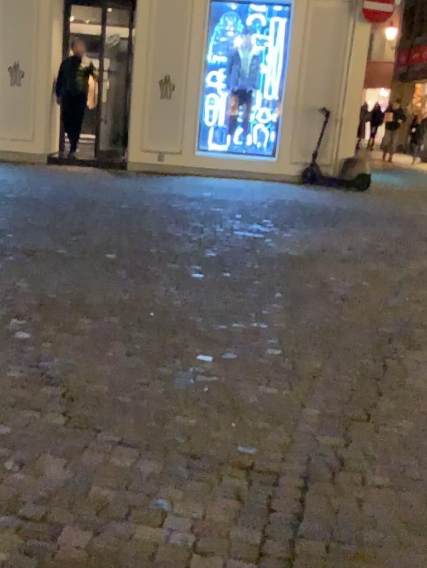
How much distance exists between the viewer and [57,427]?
3.36 m

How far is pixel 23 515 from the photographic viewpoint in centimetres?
266

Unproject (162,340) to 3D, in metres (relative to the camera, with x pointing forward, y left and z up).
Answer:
(4.62, 0.27, -0.30)

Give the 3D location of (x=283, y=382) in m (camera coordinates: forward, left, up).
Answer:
(4.18, -0.33, -0.47)

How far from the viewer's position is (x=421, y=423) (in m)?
3.79

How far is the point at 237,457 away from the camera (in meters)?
3.27

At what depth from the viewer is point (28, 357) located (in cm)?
412

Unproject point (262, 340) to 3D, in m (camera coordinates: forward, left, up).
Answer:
(4.83, -0.27, -0.31)

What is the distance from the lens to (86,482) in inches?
116

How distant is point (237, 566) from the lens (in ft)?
8.24

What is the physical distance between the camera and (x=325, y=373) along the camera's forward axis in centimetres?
436

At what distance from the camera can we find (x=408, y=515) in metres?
2.92
